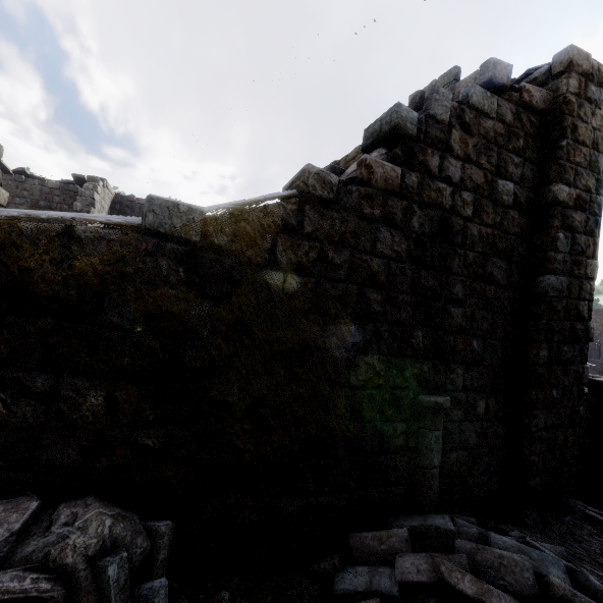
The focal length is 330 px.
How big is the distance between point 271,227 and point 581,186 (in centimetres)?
526

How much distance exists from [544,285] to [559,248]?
69 cm

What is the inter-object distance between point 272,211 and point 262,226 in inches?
8.8

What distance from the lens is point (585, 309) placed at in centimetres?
534

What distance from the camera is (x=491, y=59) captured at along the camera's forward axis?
4.83 meters

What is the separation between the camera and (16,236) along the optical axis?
2687 millimetres

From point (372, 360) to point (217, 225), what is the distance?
243cm

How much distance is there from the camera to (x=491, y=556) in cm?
337

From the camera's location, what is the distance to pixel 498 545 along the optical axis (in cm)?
367

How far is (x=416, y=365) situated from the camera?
14.4 ft

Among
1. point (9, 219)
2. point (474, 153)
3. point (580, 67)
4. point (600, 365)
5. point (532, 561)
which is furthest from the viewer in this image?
point (600, 365)

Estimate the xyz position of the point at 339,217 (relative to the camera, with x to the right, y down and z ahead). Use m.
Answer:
(0.46, -1.01, 3.92)

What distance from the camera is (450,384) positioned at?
4642 millimetres

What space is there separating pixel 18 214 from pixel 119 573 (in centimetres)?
291

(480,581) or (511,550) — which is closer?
(480,581)

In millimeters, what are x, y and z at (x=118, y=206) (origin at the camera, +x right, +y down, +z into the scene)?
(-11043, -5756, 20008)

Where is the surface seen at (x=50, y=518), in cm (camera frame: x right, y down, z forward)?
(-189, 164, 248)

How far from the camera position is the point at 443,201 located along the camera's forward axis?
4.55 m

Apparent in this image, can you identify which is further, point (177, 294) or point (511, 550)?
point (511, 550)

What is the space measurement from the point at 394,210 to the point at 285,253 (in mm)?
1658

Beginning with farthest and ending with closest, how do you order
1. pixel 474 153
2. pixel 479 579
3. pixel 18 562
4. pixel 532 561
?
pixel 474 153, pixel 532 561, pixel 479 579, pixel 18 562

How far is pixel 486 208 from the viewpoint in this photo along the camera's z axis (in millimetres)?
4855
